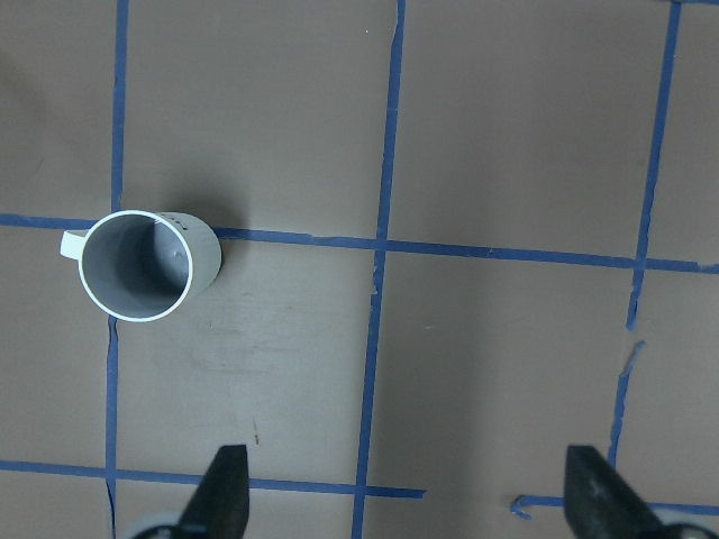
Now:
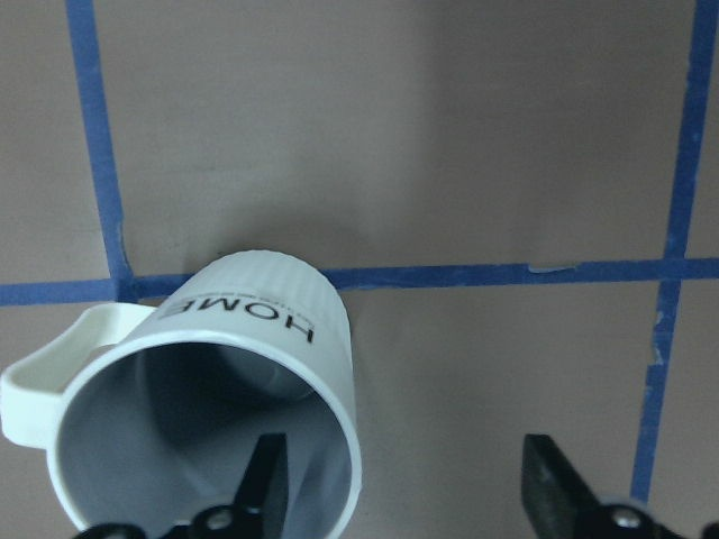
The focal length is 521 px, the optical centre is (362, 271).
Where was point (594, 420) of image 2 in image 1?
[344, 322]
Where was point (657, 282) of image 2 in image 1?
[373, 250]
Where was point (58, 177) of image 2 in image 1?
[96, 171]
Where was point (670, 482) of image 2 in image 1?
[387, 364]
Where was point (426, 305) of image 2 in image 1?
[260, 250]
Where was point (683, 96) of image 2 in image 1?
[380, 163]
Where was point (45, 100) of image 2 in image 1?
[96, 137]
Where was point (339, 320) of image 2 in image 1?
[210, 243]
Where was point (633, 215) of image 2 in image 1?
[359, 215]
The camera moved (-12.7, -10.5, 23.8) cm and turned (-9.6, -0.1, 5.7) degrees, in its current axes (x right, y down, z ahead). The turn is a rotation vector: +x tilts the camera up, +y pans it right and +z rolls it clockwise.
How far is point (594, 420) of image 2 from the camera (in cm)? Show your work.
Match in image 1: (344, 322)
Lens distortion: small
Corrected for the turn = (344, 322) rotated by (9.6, 0.1, -5.7) degrees = (346, 236)
Disparity in x = 346 - 594 = -248 px
Pixels from centre = 346 - 362 = -16 px
Depth = (focal length * move right - pixels from centre * move ahead) / disparity = (521 * (-12.7) - (-16) * 23.8) / (-248) = (-6616.7 - (-380.8)) / (-248) = -6235.9 / (-248) = 25.1 cm
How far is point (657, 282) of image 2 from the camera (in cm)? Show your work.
Match in image 1: (373, 250)
Lens distortion: small
Corrected for the turn = (373, 250) rotated by (9.6, 0.1, -5.7) degrees = (368, 160)
Disparity in x = 368 - 657 = -289 px
Pixels from centre = 368 - 362 = 6 px
Depth = (focal length * move right - pixels from centre * move ahead) / disparity = (521 * (-12.7) - 6 * 23.8) / (-289) = (-6616.7 - 142.8) / (-289) = -6759.5 / (-289) = 23.4 cm
